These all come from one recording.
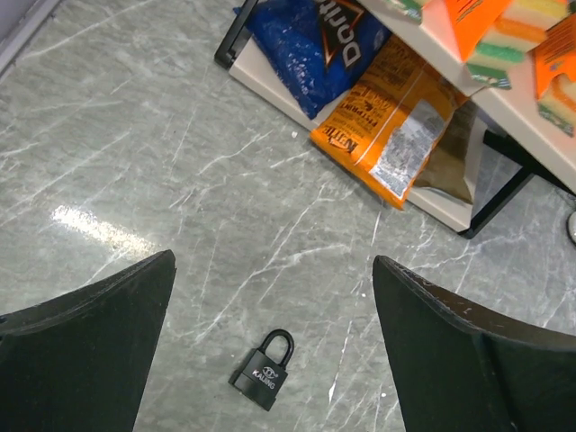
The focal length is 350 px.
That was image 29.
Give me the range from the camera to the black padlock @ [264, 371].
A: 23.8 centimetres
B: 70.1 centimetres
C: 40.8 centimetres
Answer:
C
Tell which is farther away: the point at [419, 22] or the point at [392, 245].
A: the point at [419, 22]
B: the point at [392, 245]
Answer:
B
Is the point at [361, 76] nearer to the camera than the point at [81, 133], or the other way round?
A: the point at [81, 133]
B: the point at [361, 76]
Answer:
A
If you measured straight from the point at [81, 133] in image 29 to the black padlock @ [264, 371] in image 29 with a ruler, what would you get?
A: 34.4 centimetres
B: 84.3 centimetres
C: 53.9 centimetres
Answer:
A
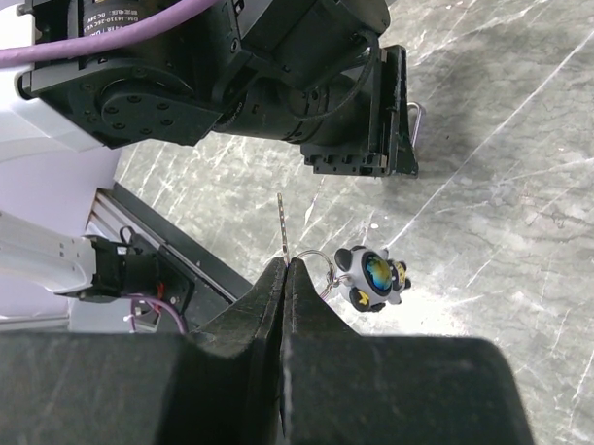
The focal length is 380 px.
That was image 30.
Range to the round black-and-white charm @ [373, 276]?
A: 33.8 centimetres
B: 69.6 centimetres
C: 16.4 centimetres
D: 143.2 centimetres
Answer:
C
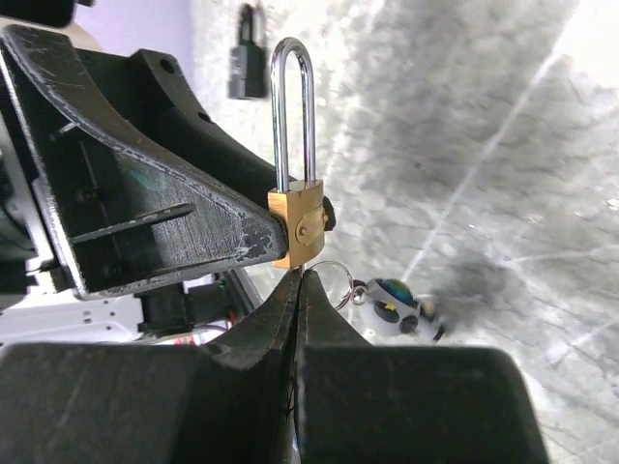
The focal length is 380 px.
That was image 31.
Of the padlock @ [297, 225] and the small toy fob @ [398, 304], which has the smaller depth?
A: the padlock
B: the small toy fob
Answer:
A
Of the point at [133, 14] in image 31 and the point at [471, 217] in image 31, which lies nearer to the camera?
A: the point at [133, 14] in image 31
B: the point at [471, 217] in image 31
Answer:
B
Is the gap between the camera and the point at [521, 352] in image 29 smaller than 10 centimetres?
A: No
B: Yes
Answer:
B
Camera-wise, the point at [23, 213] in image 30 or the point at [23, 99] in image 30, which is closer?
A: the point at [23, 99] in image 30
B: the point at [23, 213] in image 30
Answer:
A
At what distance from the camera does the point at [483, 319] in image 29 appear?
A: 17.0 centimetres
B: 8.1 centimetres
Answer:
B
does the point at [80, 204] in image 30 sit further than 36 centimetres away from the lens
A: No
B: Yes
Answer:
B
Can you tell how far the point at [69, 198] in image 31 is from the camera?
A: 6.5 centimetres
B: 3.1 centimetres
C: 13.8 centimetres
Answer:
C
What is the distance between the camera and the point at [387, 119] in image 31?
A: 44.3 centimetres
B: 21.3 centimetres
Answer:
B
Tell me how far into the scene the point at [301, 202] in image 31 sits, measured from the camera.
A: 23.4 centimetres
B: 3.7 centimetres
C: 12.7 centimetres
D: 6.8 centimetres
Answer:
C
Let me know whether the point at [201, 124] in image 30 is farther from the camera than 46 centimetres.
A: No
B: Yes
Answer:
A
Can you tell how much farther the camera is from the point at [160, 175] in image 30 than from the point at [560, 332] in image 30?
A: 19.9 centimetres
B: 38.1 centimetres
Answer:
B
